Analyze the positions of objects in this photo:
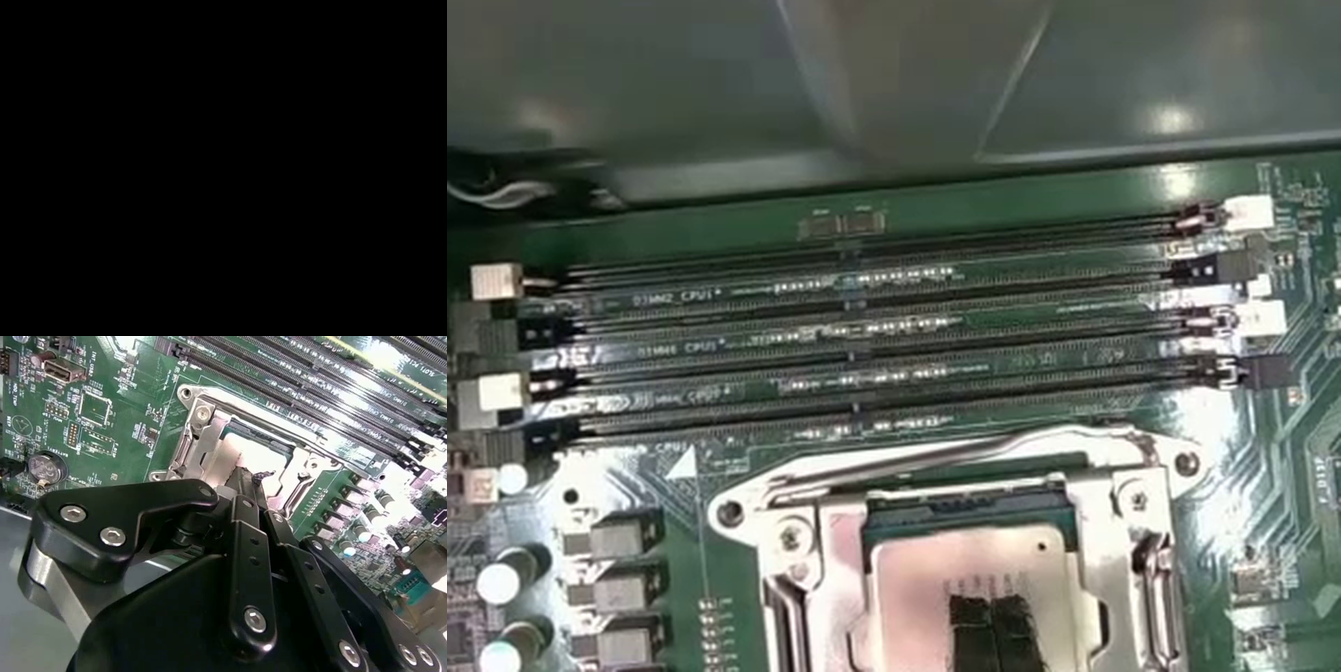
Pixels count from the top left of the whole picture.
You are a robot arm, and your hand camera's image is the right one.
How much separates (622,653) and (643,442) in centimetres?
4.0

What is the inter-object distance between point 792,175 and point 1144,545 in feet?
0.34

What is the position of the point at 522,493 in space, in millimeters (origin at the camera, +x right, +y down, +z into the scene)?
(-75, 31, 179)

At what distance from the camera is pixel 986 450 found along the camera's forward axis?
0.579 ft

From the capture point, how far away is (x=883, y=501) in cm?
17.5

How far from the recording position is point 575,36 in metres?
0.09

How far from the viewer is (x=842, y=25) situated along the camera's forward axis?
9.1 cm

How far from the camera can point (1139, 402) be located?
177mm

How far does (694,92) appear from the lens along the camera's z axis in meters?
0.12

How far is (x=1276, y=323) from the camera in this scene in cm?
16.0

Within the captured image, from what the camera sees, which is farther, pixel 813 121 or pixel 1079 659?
pixel 1079 659

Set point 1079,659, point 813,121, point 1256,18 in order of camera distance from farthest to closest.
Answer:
1. point 1079,659
2. point 813,121
3. point 1256,18

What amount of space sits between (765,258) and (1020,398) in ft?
0.20

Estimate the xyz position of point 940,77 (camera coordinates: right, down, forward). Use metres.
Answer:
(0.006, -0.034, 0.111)

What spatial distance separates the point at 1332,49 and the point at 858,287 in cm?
9.8

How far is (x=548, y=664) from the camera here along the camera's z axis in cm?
18.0

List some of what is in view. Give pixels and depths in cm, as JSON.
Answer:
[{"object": "cpu", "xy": [948, 571], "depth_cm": 17.1}]
